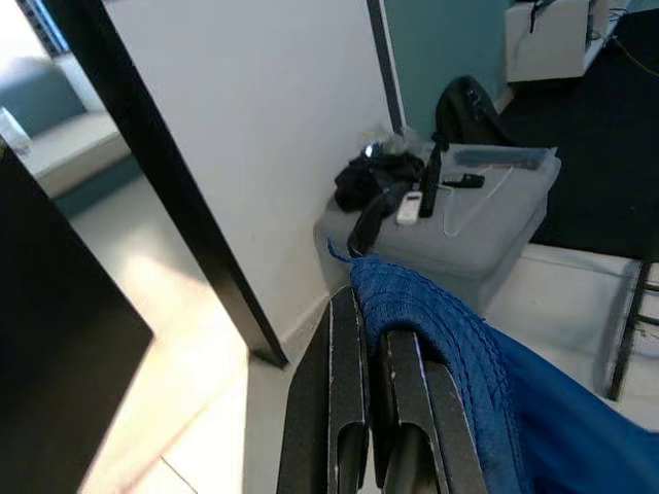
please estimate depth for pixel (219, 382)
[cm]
118.4 centimeters
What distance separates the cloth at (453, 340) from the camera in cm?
8.6 centimeters
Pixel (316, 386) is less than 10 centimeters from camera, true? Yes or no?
Yes
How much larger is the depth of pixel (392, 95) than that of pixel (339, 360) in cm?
125.9 centimeters
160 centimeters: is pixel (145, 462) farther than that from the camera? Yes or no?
No
